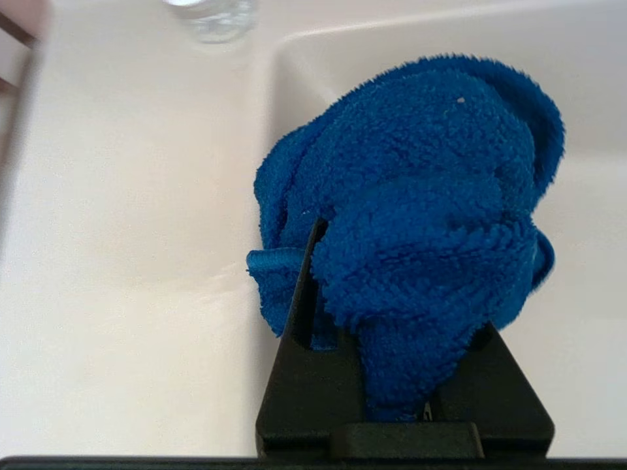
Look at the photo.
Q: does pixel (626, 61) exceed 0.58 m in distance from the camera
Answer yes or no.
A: No.
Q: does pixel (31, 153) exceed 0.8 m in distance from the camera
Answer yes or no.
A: No.
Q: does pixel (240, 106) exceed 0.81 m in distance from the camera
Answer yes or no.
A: No.
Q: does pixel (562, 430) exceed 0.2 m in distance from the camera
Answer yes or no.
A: Yes.
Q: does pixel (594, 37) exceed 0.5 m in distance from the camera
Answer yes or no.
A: No.
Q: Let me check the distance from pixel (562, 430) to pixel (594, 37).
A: 25 cm.
